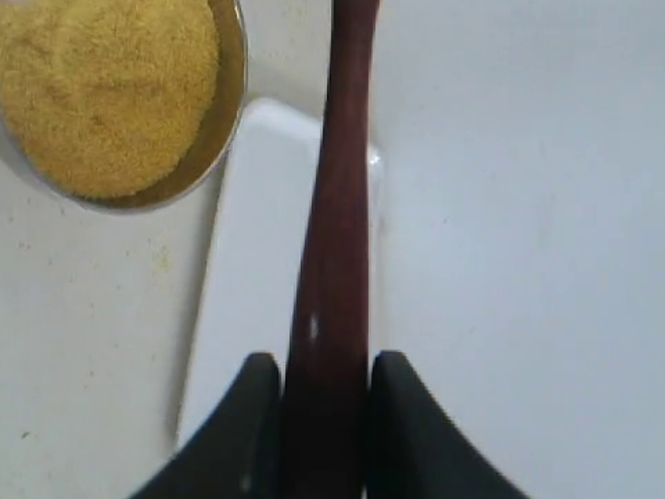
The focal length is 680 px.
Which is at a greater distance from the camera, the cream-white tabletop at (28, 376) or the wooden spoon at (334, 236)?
the cream-white tabletop
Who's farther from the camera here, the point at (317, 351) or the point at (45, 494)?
the point at (45, 494)
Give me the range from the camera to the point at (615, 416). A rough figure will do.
54 centimetres
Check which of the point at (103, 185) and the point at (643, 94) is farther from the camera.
the point at (643, 94)
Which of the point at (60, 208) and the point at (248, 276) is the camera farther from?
the point at (248, 276)
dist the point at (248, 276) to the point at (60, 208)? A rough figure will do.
15 centimetres
